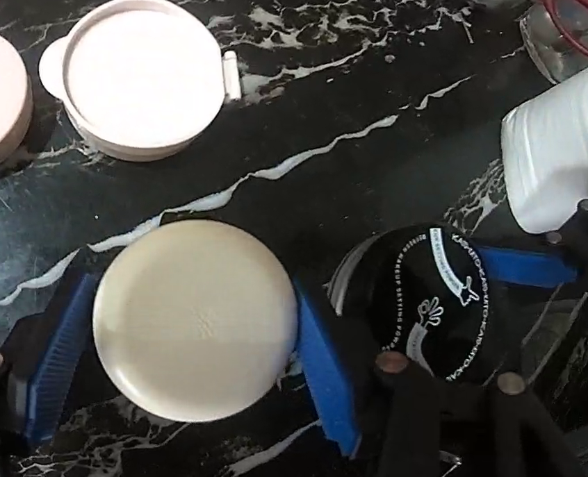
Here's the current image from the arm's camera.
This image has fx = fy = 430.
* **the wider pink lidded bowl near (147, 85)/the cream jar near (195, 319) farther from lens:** the wider pink lidded bowl
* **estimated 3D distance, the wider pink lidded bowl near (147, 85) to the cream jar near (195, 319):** 8.0cm
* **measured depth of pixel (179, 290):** 9.9cm
